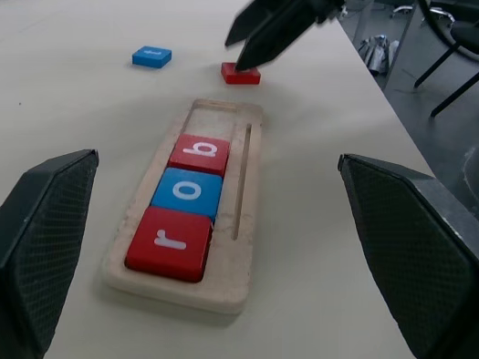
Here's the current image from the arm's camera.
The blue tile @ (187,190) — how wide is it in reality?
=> 33mm
